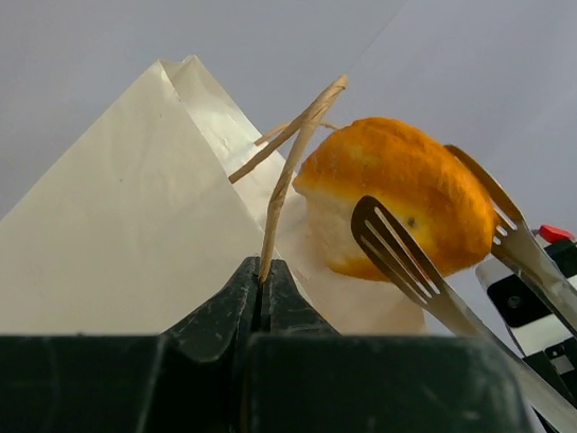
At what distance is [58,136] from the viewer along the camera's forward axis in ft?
1.242

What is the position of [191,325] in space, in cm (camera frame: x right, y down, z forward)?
(-2.0, 2.3, 8.6)

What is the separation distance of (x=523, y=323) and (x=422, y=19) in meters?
0.484

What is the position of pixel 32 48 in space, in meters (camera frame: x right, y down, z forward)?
(-0.195, -0.128, 0.311)

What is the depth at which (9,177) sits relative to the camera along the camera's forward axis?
372 mm

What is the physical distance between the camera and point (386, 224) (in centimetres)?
18.7

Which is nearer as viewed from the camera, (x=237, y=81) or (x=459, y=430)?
(x=459, y=430)

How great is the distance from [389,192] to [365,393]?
16.5 centimetres

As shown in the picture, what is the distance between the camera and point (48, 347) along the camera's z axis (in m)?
0.033

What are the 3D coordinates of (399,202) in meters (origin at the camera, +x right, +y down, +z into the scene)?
(0.050, -0.006, 0.188)

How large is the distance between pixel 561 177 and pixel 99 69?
558 millimetres

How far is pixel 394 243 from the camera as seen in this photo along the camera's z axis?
0.188 metres

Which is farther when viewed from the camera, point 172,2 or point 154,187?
point 172,2

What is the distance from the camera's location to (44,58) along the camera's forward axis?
1.059 ft

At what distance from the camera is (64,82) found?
0.348m

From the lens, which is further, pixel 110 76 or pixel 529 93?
pixel 529 93

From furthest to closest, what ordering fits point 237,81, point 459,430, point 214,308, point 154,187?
point 237,81, point 154,187, point 214,308, point 459,430

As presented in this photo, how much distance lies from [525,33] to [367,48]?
207 millimetres

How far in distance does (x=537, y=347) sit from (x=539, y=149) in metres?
0.398

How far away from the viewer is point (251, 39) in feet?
1.465

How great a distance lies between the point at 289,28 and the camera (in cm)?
46.4

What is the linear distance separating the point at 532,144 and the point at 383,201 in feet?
1.530

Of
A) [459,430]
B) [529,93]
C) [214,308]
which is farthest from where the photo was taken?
[529,93]
